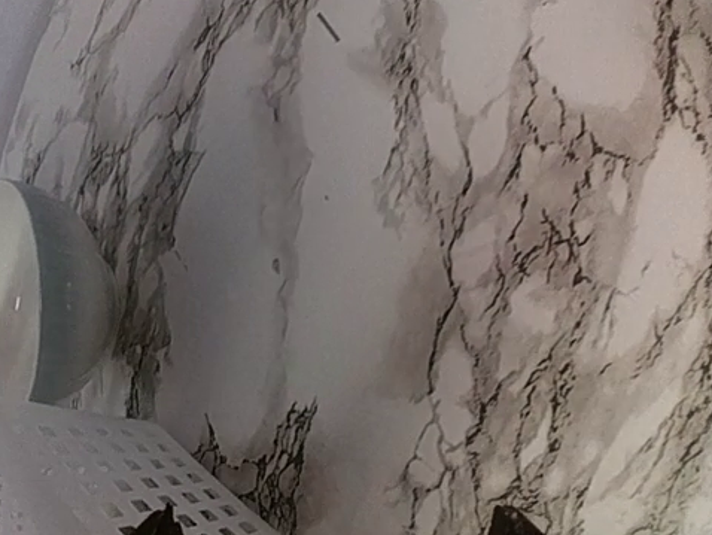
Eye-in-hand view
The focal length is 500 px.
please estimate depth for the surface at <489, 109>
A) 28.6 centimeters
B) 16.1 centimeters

B)

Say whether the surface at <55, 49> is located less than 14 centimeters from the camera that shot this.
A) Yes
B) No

B)

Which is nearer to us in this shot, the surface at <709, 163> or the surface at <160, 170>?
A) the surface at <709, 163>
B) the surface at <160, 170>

A)

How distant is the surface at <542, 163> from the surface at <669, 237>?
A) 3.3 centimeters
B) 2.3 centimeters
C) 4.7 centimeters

C)

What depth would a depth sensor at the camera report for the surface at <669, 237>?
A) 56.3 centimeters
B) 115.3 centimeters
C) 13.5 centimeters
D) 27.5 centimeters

C)

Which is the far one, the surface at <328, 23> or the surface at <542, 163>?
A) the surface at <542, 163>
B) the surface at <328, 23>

B)

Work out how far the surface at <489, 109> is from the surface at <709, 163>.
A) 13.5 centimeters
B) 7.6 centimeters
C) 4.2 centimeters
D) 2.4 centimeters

B)

